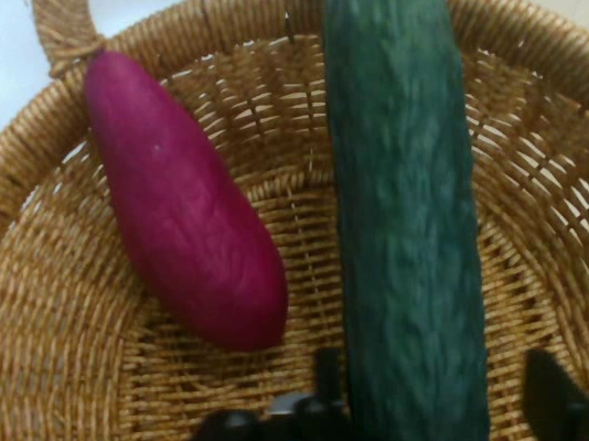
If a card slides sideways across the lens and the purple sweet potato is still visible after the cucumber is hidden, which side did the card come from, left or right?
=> right
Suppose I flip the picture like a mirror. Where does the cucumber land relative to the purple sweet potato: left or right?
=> left
